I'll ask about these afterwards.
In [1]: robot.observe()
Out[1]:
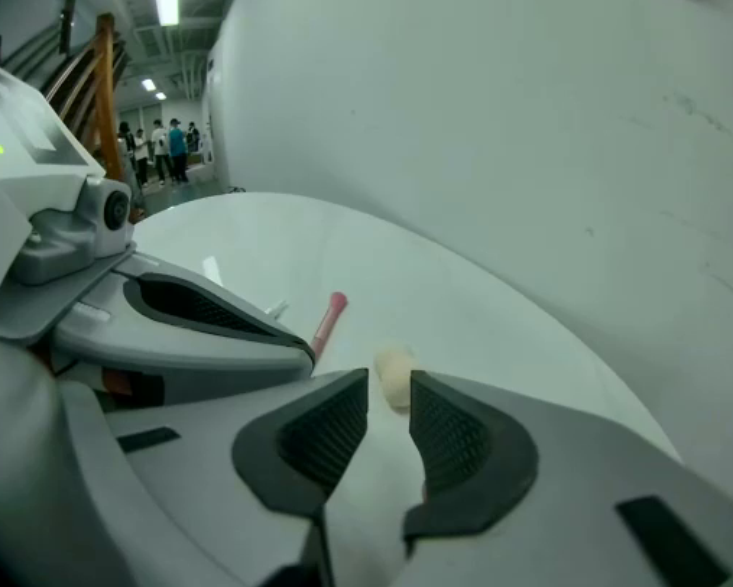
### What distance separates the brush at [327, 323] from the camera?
23.6 cm

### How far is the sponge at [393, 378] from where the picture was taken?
16.1 cm

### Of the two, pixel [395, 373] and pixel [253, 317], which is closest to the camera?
pixel [253, 317]

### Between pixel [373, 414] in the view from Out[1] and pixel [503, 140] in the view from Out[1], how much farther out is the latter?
4.1 cm

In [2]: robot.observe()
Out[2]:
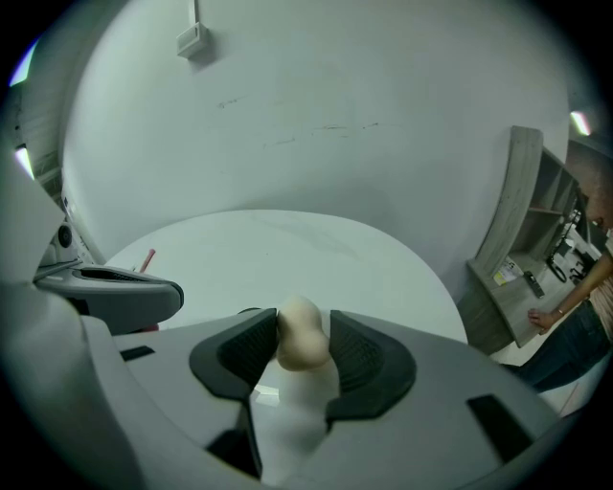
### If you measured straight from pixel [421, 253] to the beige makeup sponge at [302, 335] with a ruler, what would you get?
58.2 cm

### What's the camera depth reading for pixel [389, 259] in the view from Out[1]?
33.3 cm

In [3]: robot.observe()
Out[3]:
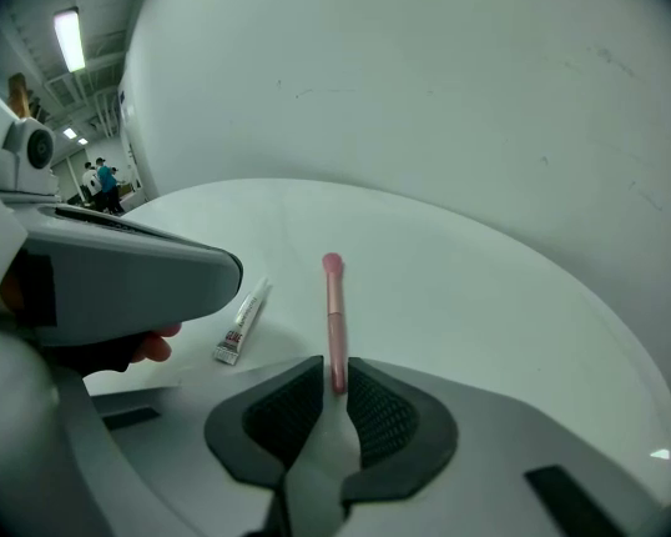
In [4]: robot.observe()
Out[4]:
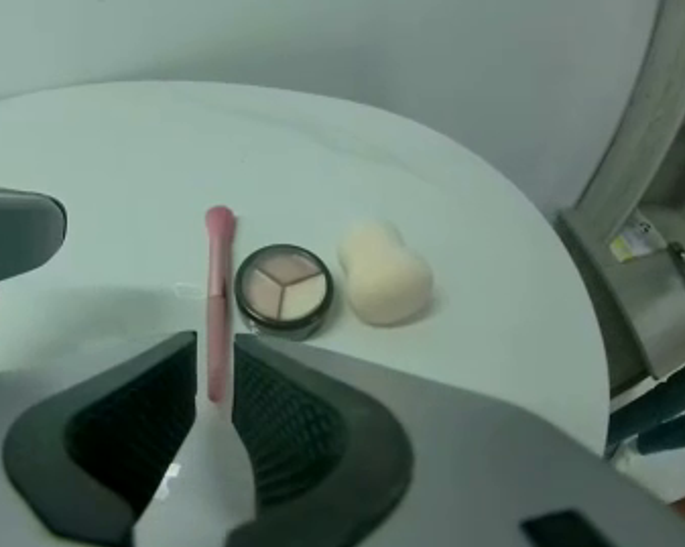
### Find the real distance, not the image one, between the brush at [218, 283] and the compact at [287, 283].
3.9 cm

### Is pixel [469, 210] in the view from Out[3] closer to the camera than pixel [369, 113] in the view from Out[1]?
yes

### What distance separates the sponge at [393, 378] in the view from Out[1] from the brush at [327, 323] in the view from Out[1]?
10.2 cm

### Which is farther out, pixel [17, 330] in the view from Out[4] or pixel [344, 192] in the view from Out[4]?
pixel [344, 192] in the view from Out[4]

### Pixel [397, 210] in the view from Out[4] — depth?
22.4 cm

